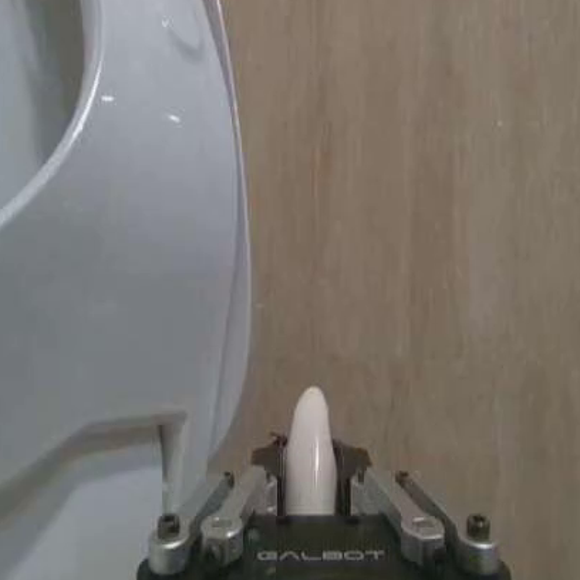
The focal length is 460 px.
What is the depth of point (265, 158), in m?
0.609
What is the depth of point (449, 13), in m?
0.481
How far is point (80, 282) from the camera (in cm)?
18.1
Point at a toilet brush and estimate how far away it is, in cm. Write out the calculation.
Pixel: (312, 447)
Edges: (286, 451), (333, 451)
Size in the image = 333 - 286 = 47 px
Real size ≈ 1.9 cm
Distance from the camera = focal length × real size / size in the image = 460 × 1.9 / 47 = 18.6 cm
